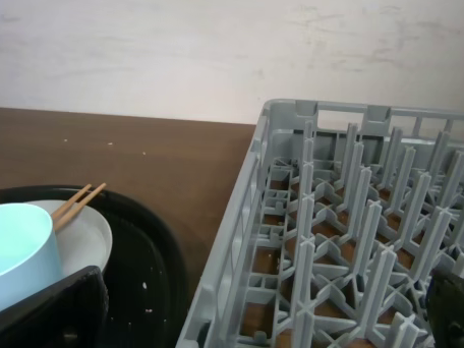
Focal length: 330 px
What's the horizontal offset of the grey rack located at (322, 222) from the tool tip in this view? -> Right: 2.6 inches
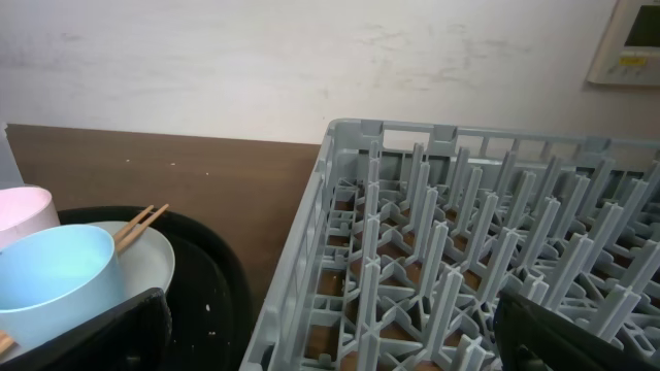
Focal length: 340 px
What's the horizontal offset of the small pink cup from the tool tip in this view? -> Left: 9.8 inches
